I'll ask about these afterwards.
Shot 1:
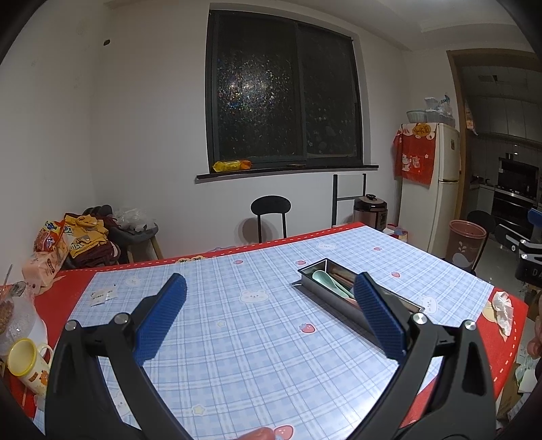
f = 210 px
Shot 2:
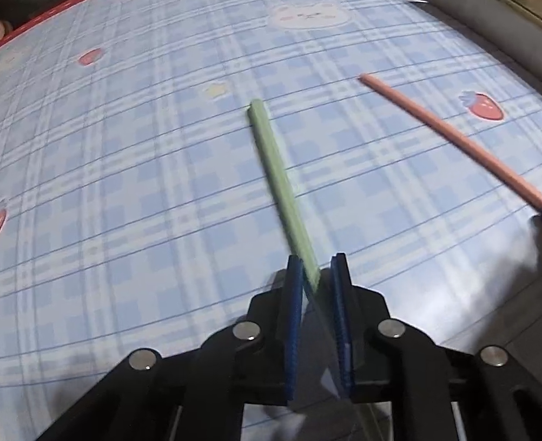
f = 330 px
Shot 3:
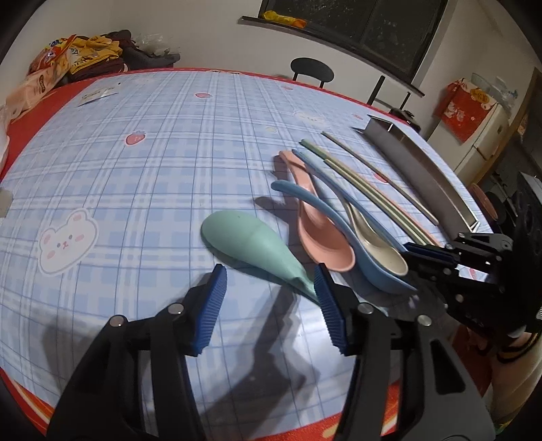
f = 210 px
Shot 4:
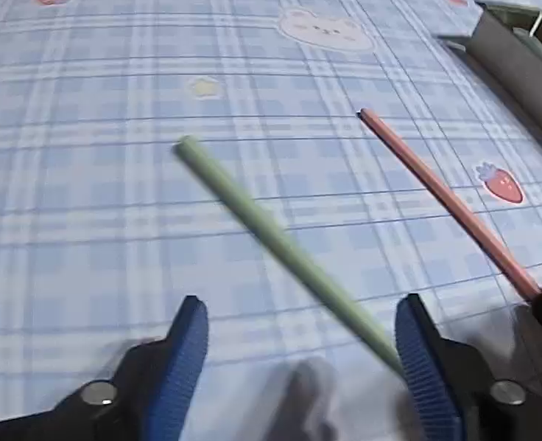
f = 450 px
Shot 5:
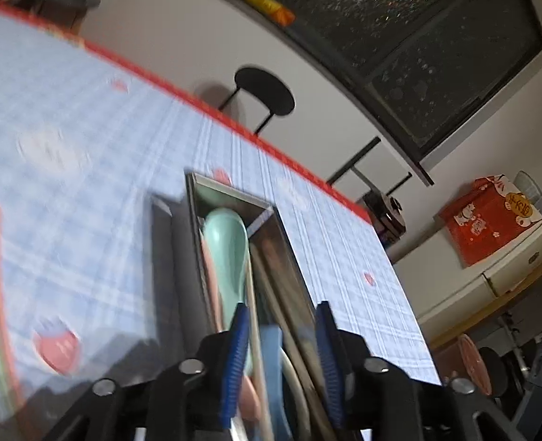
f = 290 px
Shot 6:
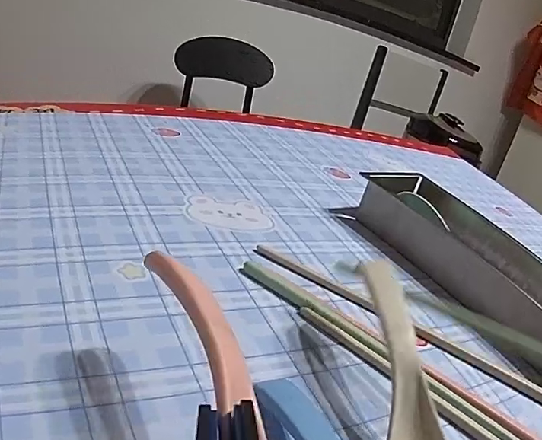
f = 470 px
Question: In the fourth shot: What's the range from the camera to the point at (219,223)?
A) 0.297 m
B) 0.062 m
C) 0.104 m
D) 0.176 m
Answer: D)

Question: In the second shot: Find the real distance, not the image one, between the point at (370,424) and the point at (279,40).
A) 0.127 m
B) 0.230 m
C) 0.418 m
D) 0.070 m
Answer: B)

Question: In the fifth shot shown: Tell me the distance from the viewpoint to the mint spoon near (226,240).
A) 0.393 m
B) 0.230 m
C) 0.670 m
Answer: B)

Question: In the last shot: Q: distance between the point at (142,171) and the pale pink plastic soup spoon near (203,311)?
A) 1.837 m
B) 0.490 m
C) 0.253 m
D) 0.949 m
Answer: C)

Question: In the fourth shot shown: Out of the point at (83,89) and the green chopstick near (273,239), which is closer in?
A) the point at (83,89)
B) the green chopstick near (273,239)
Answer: B)

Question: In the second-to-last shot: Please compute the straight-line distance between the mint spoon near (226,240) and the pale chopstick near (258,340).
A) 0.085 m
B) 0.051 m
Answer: A)

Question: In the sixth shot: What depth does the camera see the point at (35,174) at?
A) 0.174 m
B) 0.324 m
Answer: B)

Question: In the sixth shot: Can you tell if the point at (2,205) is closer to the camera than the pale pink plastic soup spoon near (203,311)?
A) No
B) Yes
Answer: A)

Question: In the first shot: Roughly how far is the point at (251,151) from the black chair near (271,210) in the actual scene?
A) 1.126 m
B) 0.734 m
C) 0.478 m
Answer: C)

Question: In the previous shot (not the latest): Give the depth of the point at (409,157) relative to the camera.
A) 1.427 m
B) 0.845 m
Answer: A)

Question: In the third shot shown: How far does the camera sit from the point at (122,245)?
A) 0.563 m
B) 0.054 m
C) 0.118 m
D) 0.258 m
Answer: C)

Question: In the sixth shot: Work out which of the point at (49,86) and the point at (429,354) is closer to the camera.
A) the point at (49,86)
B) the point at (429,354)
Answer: B)

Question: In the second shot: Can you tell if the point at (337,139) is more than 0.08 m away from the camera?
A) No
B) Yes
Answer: B)

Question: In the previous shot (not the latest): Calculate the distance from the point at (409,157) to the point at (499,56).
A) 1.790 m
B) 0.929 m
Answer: B)

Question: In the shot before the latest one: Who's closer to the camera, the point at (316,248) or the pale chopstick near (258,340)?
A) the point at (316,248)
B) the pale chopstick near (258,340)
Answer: B)

